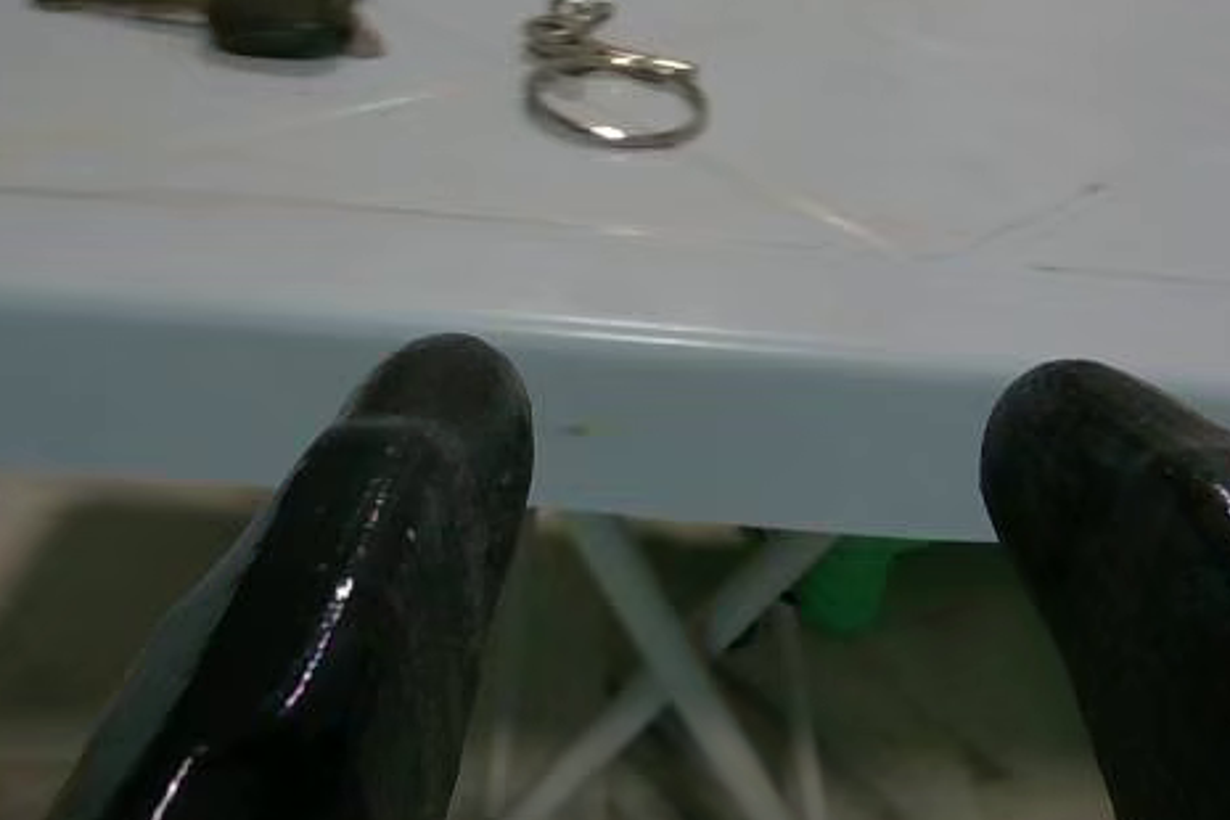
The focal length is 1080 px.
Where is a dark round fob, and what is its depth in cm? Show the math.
Pixel: (284, 3)
Edges: (207, 5), (353, 5)
Size in the image = 353 - 207 = 146 px
Actual size ≈ 3.2 cm
Distance = focal length · actual size / size in the image = 1080 · 3.2 / 146 = 23.7 cm
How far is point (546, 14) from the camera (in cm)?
28.1
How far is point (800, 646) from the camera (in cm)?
99.6
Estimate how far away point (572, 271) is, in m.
0.190
